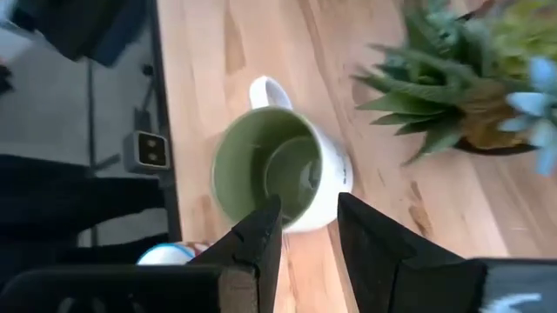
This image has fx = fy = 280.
Which of these is closer to the viewer: pixel 85,15 or pixel 529,112?
A) pixel 529,112
B) pixel 85,15
Answer: A
What's the z-distance of pixel 216,155 from the camera?
A) 22.7 centimetres
B) 49.1 centimetres
Answer: A
Pixel 474,271 — depth?
A) 7.5 centimetres
B) 14.2 centimetres
C) 27.0 centimetres
D) 3.9 centimetres
Answer: D
